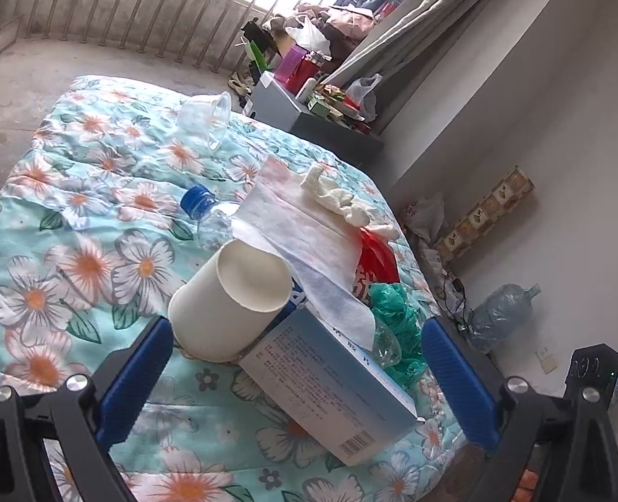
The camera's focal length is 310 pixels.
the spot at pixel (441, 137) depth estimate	130 cm
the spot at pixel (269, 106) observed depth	110 cm
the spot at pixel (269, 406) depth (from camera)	22 cm
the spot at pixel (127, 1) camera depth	118 cm
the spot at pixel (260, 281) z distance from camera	18 cm
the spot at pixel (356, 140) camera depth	124 cm
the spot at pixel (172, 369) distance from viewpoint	19 cm
